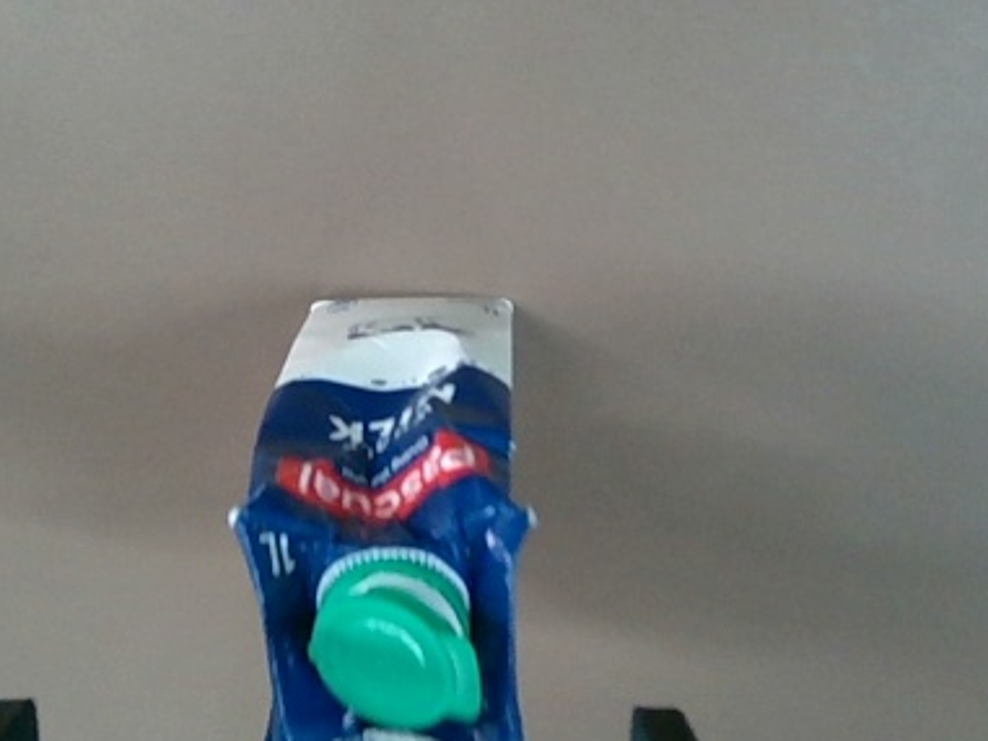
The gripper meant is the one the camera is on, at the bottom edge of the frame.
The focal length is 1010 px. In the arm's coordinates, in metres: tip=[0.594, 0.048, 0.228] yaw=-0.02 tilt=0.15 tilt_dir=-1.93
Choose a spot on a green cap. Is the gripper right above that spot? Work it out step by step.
Green cap: at (390, 649)
Going straight down, the gripper lands at: (361, 637)
Offset right in the picture ≈ 0.005 m
Offset up in the picture ≈ -0.002 m
Picture right, in the arm's axes = (cos(yaw), sin(yaw)) = (cos(-0.02), sin(-0.02)) = (1.000, -0.020)
Picture up, in the arm's axes = (-sin(yaw), cos(yaw)) = (0.020, 1.000)
Move = offset right × picture right + offset up × picture up = 0.005 × (1.000, -0.020) + (-0.002) × (0.020, 1.000) = (0.005, -0.002) m
Goal = tip + move = (0.594, 0.048) + (0.005, -0.002) = (0.599, 0.046) m
Length of the move = √(0.005² + (-0.002)²) = 0.005 m
Lined up (within 0.02 m)? 0.005 < 0.02, so yes
